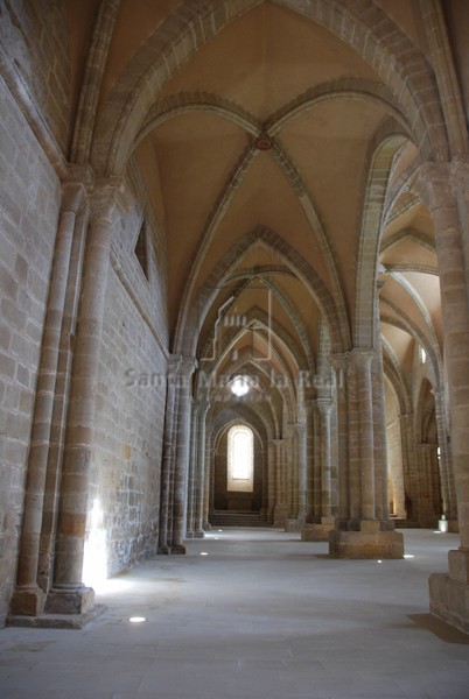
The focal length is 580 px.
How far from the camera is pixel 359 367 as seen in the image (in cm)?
1305

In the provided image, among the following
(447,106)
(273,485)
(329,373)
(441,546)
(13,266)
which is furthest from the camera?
(273,485)

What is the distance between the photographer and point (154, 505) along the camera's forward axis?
12297mm

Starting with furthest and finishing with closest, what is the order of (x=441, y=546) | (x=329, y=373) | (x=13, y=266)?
(x=329, y=373) > (x=441, y=546) > (x=13, y=266)

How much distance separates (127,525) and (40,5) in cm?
738

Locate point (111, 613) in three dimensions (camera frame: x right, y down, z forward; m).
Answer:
(-1.23, 2.64, 5.76)

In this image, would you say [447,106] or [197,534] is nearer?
[447,106]

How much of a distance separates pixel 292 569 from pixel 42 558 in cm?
554

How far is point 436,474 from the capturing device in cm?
2795

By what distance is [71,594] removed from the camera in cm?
547

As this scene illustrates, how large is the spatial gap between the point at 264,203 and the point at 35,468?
9.93 m

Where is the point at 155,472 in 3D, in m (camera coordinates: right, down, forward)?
(-1.71, 2.67, 12.50)

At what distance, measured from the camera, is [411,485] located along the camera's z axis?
28.2 metres

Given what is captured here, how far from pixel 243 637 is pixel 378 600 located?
260 centimetres

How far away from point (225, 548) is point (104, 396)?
830 cm

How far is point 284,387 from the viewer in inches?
1083

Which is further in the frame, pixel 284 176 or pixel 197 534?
pixel 197 534

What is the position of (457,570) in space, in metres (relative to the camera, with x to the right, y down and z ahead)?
(2.07, 2.05, 5.34)

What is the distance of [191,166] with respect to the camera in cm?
1213

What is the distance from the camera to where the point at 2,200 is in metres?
5.05

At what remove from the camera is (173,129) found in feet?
37.0

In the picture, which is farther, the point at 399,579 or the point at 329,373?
the point at 329,373

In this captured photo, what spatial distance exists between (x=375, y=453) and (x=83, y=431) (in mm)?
8018
